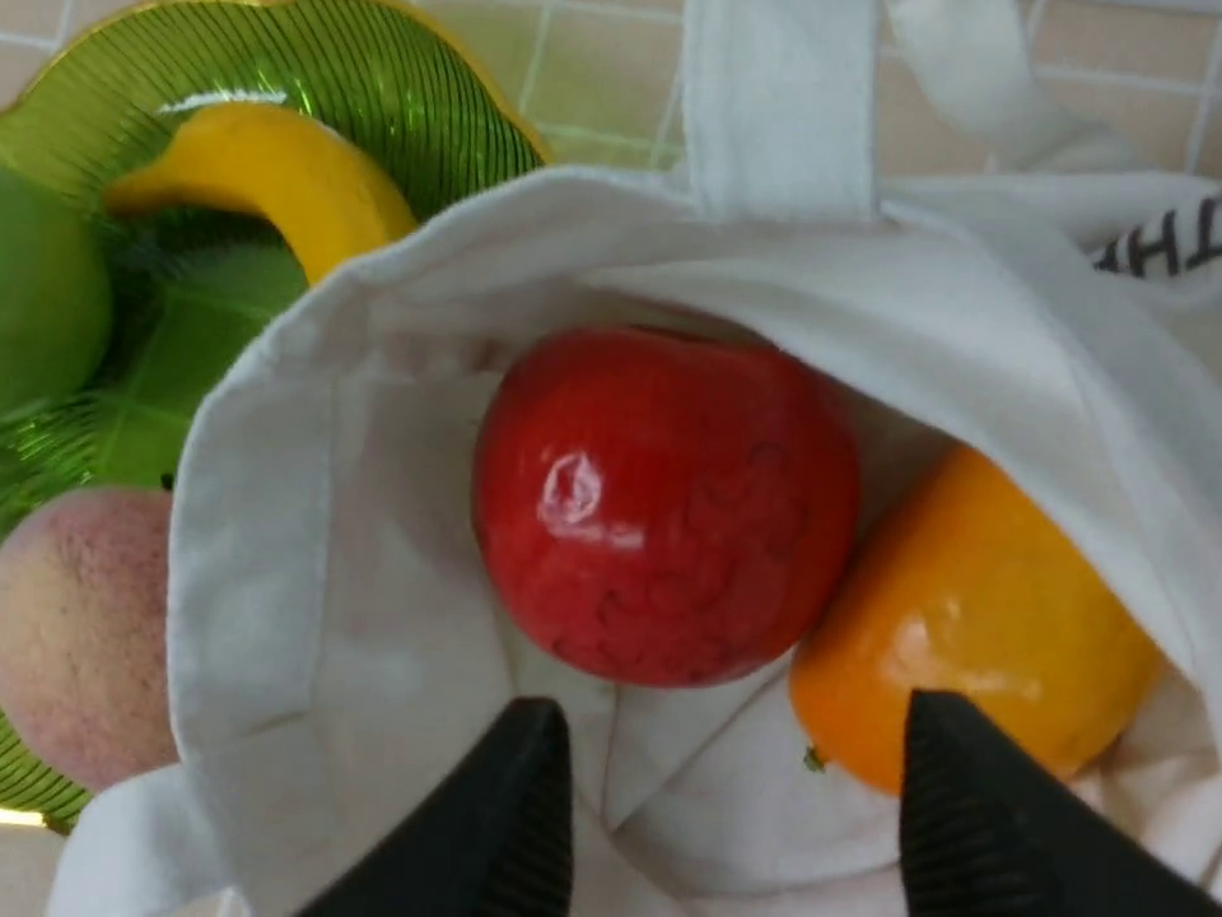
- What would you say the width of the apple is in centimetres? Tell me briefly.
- Somewhere near 7 cm.
